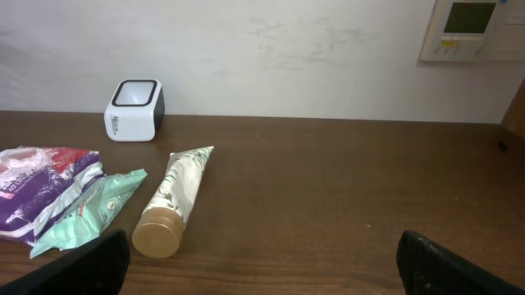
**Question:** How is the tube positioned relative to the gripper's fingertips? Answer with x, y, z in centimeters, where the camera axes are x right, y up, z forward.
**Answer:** (-10.4, -5.3, 17.5)

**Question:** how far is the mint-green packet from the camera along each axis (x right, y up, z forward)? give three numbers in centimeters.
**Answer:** (-18.7, -8.0, 27.9)

